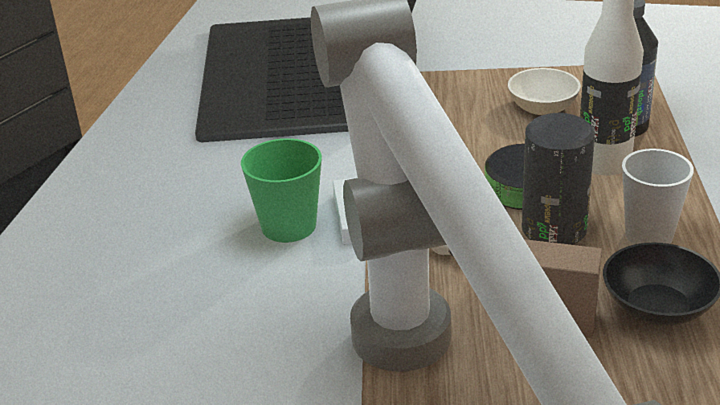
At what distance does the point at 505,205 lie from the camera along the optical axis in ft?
3.692

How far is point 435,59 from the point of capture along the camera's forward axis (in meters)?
1.424

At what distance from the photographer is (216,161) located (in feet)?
4.075

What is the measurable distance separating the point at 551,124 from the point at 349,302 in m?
0.259

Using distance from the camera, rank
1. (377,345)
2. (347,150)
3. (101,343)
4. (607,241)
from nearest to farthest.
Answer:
1. (377,345)
2. (101,343)
3. (607,241)
4. (347,150)

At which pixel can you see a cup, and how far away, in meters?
[288, 198], 1.061 meters

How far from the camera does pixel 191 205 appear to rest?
3.837 ft

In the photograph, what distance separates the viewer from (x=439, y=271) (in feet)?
3.440

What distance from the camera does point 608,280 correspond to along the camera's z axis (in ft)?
3.221

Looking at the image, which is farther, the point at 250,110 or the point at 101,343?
the point at 250,110

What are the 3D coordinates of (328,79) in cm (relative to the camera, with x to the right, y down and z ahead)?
(-2.6, -10.0, 87.4)

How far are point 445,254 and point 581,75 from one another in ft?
1.376

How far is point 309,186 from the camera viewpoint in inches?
41.99

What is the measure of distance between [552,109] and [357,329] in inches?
17.84

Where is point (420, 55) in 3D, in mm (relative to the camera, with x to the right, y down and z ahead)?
(82, -198, 1436)

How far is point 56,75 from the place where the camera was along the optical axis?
82.52 inches

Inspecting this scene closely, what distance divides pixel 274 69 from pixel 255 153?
31.5cm

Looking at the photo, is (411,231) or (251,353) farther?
(251,353)

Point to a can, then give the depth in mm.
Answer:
[557,178], 1018 mm

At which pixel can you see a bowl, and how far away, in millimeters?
(543, 90), 1318 millimeters
